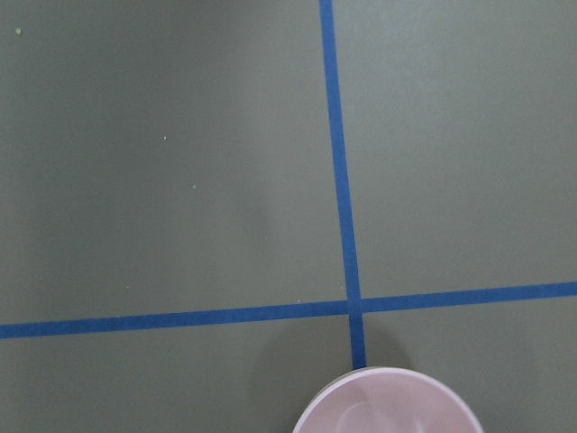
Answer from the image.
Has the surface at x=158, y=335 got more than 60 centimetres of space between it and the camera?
No
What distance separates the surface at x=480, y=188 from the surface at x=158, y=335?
25.7 centimetres
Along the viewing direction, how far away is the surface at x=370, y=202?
Depth: 30.6 centimetres.
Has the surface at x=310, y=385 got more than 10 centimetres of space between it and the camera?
Yes
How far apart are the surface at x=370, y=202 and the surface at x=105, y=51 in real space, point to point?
Straight line: 23.4 centimetres.
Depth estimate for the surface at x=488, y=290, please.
That's 29.9 centimetres.
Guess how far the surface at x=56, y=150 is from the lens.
Depth: 31.1 centimetres.
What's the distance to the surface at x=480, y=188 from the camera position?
Approximately 30.8 centimetres.
